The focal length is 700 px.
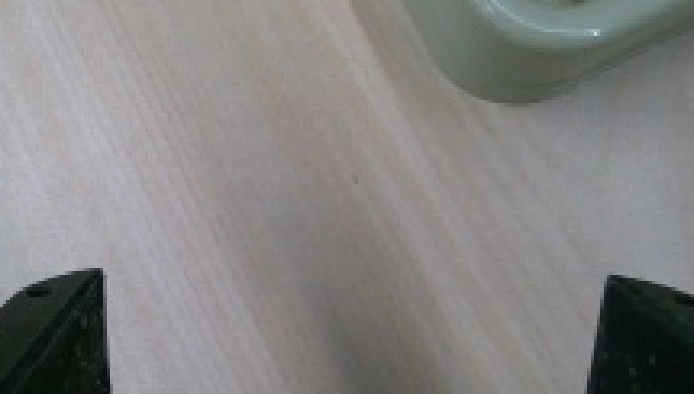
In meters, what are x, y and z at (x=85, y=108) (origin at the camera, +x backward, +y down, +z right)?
(-0.156, -0.020, -0.059)

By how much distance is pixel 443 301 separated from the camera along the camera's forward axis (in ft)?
0.506

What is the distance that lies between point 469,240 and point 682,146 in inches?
1.93

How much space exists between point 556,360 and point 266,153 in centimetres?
7.8

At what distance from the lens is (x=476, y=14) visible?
0.414ft

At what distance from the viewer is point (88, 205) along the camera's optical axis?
6.09 inches

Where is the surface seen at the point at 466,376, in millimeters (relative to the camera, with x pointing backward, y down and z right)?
(-153, 39, 26)

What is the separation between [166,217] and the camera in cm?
15.5

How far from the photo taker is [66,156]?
15.5 centimetres

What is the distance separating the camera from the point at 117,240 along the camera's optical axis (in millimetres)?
154

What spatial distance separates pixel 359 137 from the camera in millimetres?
157

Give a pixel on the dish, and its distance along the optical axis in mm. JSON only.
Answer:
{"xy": [547, 11], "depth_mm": 125}

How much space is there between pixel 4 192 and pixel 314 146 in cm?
7.2

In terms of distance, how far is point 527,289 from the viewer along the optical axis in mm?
155
